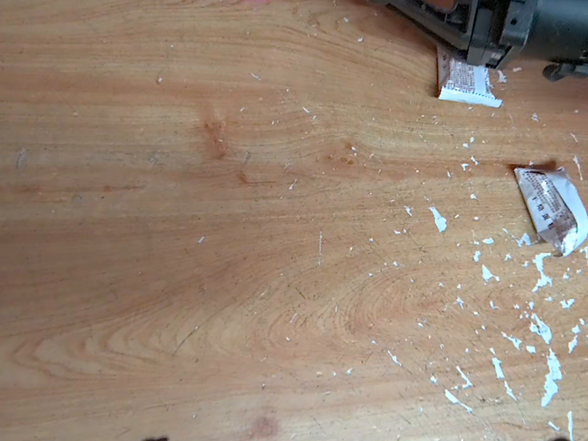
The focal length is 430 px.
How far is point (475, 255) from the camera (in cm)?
31.8
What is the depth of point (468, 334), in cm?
30.2
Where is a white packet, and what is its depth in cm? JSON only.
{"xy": [549, 193], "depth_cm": 32.5}
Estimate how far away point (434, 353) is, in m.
0.290
